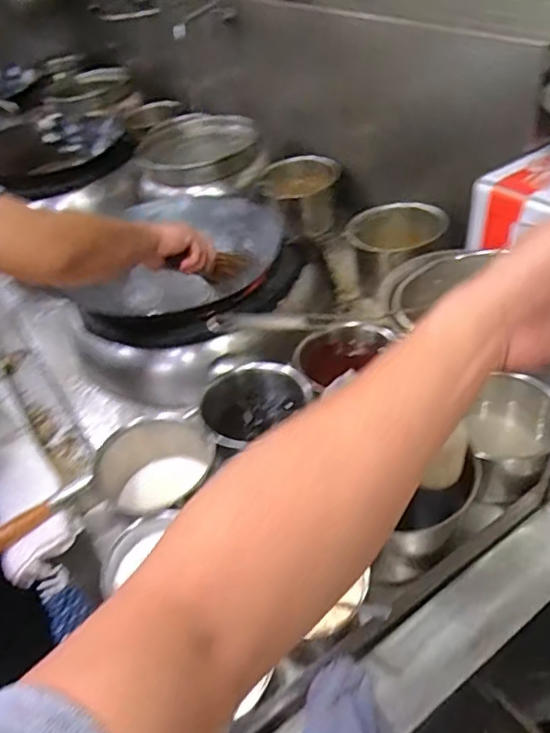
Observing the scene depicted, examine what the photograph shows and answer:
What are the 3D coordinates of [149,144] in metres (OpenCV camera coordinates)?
(-0.340, -0.606, 1.555)

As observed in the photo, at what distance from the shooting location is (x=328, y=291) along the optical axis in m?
1.193

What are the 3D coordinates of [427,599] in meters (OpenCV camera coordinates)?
(0.182, 0.279, 0.683)

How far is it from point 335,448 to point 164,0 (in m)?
1.676

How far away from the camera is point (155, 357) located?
1.099 metres

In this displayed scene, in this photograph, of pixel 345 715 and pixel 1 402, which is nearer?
pixel 345 715

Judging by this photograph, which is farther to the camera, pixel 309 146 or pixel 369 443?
pixel 309 146

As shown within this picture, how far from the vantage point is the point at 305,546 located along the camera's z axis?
0.267m

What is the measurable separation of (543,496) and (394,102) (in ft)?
3.633

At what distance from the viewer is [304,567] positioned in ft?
0.880

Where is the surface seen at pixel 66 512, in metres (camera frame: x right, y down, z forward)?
(-0.311, 0.217, 0.851)

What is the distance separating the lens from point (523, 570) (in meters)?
0.709

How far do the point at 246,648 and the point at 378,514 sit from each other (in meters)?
0.091

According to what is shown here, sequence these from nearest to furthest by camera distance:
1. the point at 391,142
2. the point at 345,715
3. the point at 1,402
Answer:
the point at 345,715
the point at 1,402
the point at 391,142

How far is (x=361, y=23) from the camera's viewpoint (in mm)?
1392

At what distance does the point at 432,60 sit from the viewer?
1.405m

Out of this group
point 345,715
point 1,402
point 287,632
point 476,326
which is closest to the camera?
point 287,632

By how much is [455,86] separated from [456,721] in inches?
53.80

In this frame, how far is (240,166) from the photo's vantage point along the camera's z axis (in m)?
1.462

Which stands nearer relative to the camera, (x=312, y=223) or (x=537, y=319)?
(x=537, y=319)

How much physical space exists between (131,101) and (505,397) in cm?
183.4

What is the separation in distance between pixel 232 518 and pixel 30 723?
109 mm

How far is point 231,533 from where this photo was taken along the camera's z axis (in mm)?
263
